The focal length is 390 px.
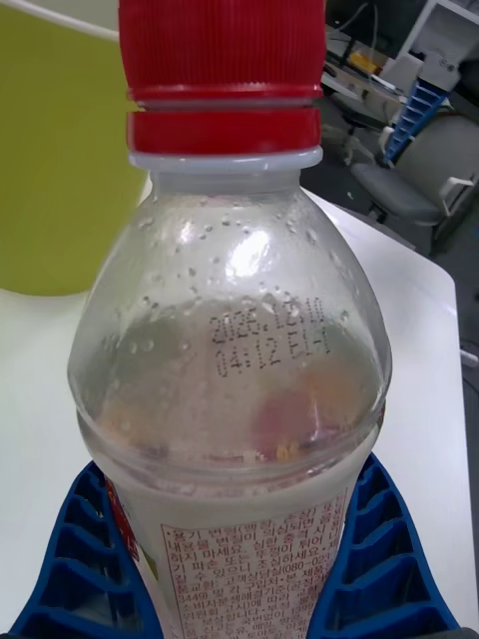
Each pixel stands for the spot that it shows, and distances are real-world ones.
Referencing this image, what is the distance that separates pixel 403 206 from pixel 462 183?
33.9 centimetres

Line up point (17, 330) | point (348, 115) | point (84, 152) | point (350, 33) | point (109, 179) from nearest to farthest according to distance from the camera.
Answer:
point (84, 152) → point (109, 179) → point (17, 330) → point (350, 33) → point (348, 115)

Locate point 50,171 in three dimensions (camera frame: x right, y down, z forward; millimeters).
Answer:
(-128, -102, 265)

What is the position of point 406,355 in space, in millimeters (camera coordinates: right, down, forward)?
(221, 45, 513)

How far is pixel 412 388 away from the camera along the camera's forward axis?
47.1 cm

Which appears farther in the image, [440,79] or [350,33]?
[350,33]

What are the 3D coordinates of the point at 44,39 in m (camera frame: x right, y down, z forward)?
(-0.102, -0.148, 0.204)

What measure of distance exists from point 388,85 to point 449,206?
1.80m

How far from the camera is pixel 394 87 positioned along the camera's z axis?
3.37m

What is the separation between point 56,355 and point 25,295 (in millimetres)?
74

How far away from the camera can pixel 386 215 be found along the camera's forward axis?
7.761 ft

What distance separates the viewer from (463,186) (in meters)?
2.15

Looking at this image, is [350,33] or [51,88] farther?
[350,33]

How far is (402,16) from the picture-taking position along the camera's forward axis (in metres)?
2.99

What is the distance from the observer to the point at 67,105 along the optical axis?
23.4cm

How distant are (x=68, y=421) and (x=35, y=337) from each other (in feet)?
0.28

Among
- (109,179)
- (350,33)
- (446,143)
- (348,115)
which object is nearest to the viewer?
(109,179)

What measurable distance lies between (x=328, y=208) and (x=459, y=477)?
52.2 centimetres

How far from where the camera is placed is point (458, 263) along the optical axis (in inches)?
100.53

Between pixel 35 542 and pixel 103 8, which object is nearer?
pixel 35 542

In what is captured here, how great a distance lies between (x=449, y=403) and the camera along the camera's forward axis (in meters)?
0.47

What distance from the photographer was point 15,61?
0.21 metres

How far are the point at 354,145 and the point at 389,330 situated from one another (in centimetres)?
360.7
